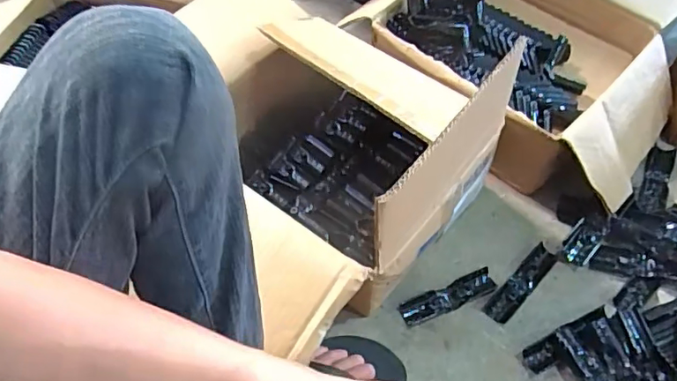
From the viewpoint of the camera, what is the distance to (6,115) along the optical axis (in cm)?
35.3

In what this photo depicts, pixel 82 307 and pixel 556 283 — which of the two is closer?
pixel 82 307

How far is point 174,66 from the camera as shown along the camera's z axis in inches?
13.88

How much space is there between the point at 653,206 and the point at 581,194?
0.119 m

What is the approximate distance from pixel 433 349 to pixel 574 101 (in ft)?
1.324

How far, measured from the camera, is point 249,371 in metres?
0.347

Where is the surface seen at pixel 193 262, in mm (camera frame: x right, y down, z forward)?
(-109, 54, 413)

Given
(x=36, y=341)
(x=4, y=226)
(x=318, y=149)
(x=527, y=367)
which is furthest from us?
(x=318, y=149)

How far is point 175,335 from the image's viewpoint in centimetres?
34.3

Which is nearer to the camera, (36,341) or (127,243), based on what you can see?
(36,341)

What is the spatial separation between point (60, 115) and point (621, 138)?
670mm

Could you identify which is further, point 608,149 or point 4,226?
point 608,149

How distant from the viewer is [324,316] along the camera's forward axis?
1.908 ft

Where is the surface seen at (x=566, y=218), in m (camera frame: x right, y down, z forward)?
(0.319, 0.039, 0.769)

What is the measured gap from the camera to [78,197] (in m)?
0.351

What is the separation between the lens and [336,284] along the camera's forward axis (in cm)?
58.4

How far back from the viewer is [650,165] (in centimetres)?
80.4

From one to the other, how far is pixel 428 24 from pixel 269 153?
0.298 meters

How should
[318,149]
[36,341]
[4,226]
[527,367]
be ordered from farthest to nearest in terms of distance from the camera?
[318,149] → [527,367] → [4,226] → [36,341]

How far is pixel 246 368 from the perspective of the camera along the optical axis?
0.347 m

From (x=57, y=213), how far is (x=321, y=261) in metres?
0.291

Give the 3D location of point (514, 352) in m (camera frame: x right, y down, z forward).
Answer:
(0.212, 0.195, 0.661)

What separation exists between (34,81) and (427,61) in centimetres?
50.8
